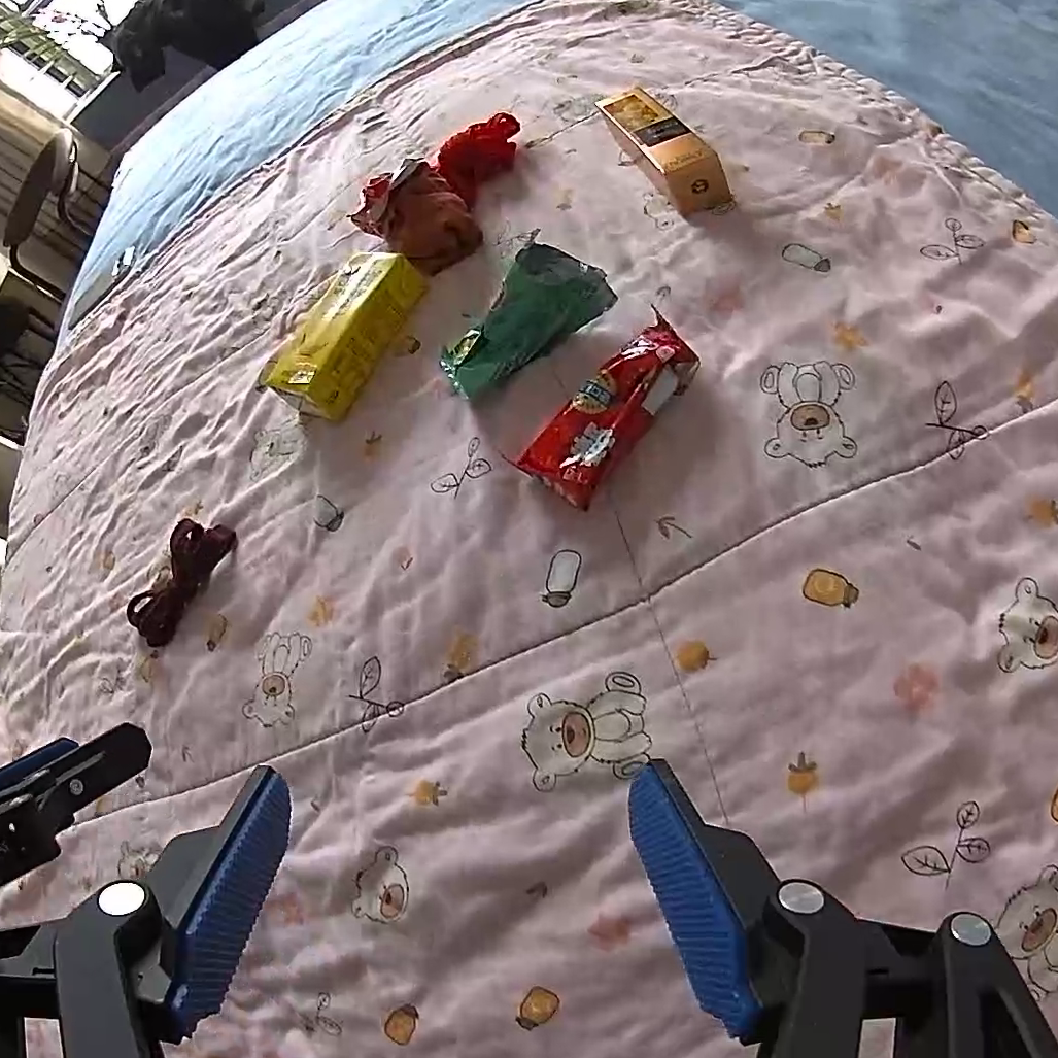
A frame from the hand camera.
Using the orange box @ (655, 137) as the origin, is the red candy wrapper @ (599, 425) up or down along the image's vertical axis? Answer: down
Given a maximum jaw aperture of 0.09 meters, is the red candy wrapper too wide to be grasped between the jaws? Answer yes or no. Answer: no
